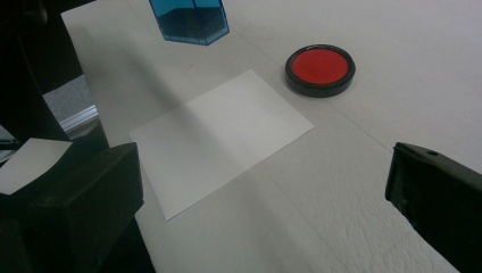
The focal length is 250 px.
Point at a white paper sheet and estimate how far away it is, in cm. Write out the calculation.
Location: (215, 137)
Edges: (147, 176), (280, 97)
Size in pixels = √((280 - 147)² + (176 - 97)²) = 155 px
Real size ≈ 14.7 cm
Distance from the camera = focal length × real size / size in pixels = 250 × 14.7 / 155 = 23.7 cm
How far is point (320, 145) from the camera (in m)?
0.213
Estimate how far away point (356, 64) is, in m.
0.264
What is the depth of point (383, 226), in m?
0.169
